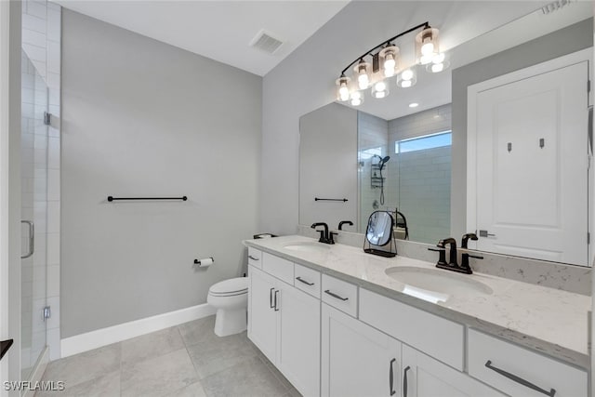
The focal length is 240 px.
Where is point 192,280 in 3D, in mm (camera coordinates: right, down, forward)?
(-1028, 804, 2383)

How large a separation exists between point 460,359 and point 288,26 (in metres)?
2.40

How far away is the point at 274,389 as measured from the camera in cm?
152

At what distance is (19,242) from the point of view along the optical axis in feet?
3.04

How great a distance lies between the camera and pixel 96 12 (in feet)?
6.27

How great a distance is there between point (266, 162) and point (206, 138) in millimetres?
668

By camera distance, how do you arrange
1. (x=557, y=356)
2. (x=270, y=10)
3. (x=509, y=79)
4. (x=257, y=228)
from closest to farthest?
(x=557, y=356) → (x=509, y=79) → (x=270, y=10) → (x=257, y=228)

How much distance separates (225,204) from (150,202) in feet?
2.25

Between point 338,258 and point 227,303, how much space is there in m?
1.21

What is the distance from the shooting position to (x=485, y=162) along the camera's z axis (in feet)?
3.61

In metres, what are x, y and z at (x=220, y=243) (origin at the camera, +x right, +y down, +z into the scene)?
(-0.80, 0.47, 2.54)

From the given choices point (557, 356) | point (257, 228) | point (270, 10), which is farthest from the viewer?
point (257, 228)

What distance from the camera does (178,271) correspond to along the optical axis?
2.31 m

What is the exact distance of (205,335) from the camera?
2121 millimetres

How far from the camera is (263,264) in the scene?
5.60ft

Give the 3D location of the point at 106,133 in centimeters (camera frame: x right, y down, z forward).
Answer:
(-157, -54, 200)

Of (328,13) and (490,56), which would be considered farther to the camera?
(328,13)

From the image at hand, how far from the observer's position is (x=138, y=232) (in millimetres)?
2139

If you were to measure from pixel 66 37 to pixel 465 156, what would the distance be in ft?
9.40

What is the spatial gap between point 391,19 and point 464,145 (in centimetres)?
95

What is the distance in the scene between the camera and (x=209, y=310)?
2.46 metres

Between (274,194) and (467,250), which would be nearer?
(467,250)

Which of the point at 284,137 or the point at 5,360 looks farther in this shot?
the point at 284,137
